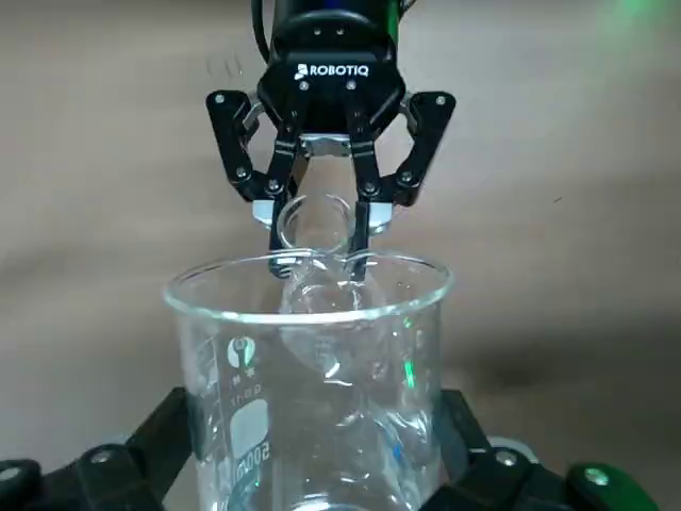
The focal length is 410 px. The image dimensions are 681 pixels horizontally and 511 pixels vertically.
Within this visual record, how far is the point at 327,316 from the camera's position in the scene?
0.513 ft

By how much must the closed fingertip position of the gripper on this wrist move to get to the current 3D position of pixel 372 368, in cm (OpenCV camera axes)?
(2.1, -0.7, 1.2)

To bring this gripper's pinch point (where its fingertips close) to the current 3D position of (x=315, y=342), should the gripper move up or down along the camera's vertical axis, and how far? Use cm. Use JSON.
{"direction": "up", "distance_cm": 2.1}

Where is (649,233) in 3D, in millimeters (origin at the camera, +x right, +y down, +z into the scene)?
(300, -27, 399)

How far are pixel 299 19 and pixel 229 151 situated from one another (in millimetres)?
76

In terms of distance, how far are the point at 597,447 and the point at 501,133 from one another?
0.311 meters

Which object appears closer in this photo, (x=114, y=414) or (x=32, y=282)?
(x=114, y=414)

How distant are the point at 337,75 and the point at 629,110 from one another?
0.419 meters

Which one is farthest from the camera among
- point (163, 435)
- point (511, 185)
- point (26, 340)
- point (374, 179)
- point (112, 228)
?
point (511, 185)

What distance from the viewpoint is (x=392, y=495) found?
171 millimetres

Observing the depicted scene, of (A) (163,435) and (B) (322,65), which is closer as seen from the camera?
(A) (163,435)

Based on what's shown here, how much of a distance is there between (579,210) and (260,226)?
31.4 cm

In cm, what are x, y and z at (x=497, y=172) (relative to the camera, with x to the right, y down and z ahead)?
(15.9, -9.1, 42.2)

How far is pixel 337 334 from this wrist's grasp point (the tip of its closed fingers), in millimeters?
24

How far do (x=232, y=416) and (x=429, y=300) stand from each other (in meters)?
0.096

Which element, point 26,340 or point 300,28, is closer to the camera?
point 300,28

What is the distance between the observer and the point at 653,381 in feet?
1.121

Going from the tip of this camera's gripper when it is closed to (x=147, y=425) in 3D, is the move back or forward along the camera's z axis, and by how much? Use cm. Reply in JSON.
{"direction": "back", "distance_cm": 4.3}

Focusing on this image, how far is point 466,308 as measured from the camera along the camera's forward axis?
0.363 meters

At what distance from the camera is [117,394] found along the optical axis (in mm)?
325

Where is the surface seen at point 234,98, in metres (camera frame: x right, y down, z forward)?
(-0.056, -0.084, 0.213)

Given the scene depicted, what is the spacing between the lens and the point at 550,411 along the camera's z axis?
330 millimetres

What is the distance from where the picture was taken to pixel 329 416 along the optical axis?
0.525ft

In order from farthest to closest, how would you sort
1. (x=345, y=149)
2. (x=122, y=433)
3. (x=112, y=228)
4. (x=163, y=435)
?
(x=112, y=228) > (x=122, y=433) > (x=345, y=149) > (x=163, y=435)

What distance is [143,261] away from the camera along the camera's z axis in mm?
371

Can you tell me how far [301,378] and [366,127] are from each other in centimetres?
12.5

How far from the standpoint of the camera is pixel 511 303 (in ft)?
1.201
